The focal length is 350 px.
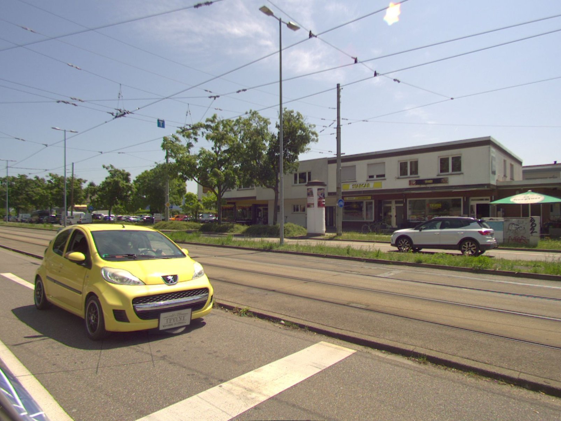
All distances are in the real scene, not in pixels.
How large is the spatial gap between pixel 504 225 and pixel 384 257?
16.6ft

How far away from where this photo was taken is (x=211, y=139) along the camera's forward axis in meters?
32.8

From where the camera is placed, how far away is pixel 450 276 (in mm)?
9043

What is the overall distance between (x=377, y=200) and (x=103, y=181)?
4497 centimetres

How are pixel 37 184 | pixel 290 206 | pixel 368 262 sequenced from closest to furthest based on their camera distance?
pixel 368 262 < pixel 290 206 < pixel 37 184

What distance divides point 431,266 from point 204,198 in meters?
35.5

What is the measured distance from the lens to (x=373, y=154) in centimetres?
3057

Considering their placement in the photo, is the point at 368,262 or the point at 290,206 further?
the point at 290,206

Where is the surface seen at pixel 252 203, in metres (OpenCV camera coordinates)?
(-3.45, -0.84, 44.09)

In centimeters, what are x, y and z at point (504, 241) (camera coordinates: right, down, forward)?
(831, 112, 1287)

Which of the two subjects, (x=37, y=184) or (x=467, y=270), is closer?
(x=467, y=270)

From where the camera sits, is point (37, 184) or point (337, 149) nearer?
point (337, 149)

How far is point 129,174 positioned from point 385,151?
134ft

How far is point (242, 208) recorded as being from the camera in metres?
45.5

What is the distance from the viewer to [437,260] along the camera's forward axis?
10.4 m

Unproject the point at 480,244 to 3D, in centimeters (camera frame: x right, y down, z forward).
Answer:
(759, 123, 1316)

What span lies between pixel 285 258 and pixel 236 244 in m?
4.53

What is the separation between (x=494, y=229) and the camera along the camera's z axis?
12969 mm

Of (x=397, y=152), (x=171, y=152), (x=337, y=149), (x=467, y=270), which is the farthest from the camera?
(x=171, y=152)

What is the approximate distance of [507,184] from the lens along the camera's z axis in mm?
25458

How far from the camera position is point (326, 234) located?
2932 centimetres

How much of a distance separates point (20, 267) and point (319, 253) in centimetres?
1002

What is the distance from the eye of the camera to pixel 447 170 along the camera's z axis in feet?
99.6
